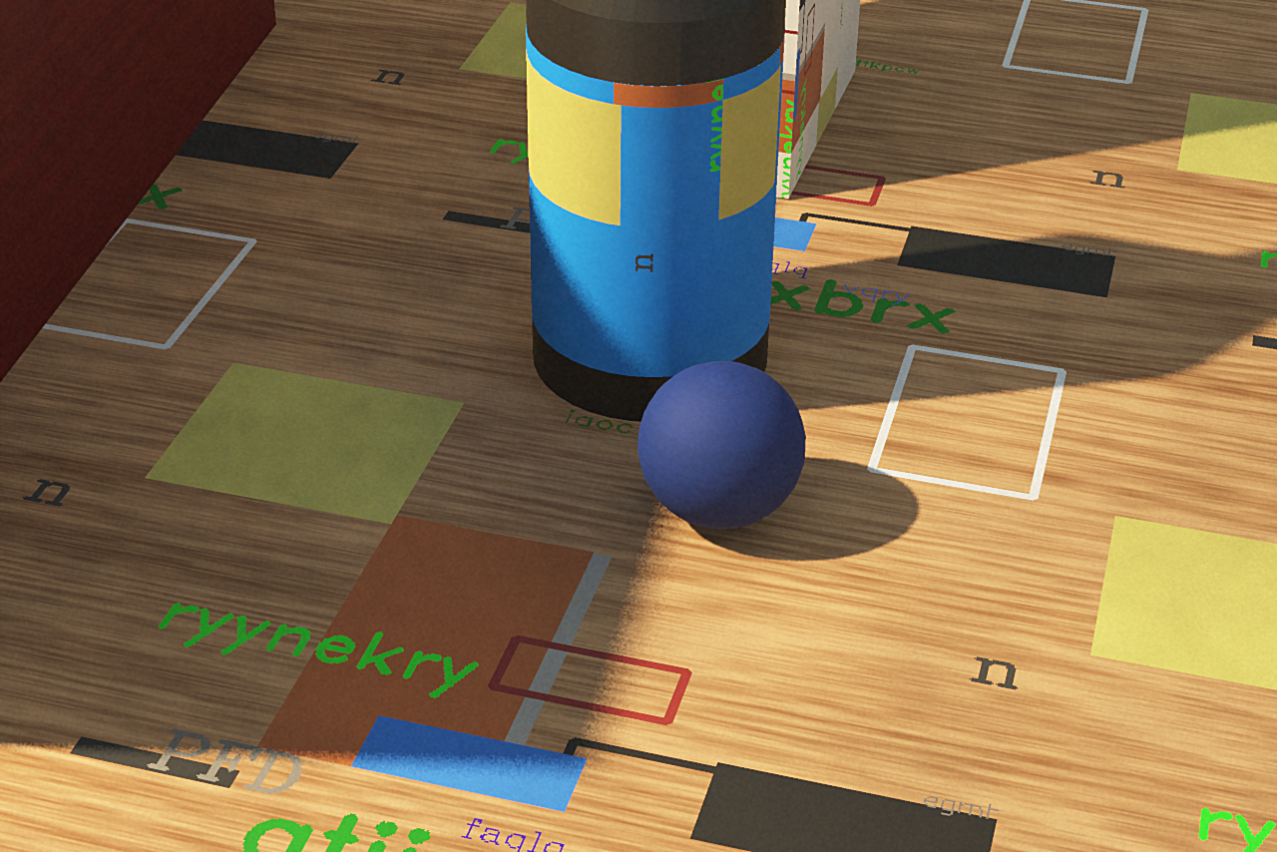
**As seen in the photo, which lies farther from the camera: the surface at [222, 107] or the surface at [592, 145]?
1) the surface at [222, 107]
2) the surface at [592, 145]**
1

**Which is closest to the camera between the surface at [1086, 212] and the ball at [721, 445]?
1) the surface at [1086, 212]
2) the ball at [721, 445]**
2

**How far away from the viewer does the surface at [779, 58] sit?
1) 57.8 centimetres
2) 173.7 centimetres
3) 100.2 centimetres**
1

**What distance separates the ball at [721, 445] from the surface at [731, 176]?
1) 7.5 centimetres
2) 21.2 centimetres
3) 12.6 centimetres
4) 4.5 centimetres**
1

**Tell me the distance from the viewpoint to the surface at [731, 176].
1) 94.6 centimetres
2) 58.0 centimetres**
2

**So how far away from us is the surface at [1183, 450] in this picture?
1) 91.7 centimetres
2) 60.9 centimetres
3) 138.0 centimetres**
2

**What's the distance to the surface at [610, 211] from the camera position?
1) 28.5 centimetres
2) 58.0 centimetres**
2

